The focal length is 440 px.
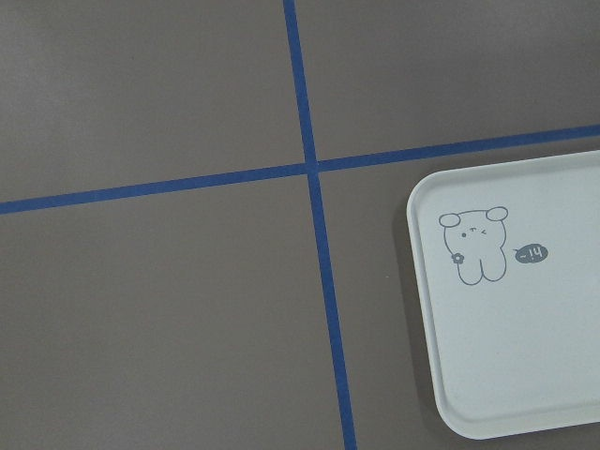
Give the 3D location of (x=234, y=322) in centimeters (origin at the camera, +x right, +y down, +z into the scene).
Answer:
(-5.6, 8.0, 37.0)

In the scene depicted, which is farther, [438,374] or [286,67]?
[286,67]

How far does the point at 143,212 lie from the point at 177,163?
0.168 ft

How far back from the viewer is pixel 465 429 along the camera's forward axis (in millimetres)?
357

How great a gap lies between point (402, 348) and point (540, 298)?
0.125 m

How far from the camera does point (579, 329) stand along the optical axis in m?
0.369

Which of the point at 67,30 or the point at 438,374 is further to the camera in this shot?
the point at 67,30

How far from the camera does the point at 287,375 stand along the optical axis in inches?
14.41

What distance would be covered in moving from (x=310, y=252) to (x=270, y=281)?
0.042 m

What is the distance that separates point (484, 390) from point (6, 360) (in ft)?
1.323

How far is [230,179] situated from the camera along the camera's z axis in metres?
0.379

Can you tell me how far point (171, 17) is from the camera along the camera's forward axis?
38.9 cm

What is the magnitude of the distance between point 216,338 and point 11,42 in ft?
1.052

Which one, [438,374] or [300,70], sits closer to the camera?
[438,374]

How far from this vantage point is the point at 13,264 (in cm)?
37.3

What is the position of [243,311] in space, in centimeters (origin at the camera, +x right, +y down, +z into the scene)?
(-4.9, 7.2, 37.0)

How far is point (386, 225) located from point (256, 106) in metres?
0.154

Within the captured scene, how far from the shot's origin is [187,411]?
36.4cm

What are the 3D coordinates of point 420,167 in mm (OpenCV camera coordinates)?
(105, -52, 380)

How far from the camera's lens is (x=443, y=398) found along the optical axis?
36.2 centimetres

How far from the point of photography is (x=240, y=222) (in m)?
0.376
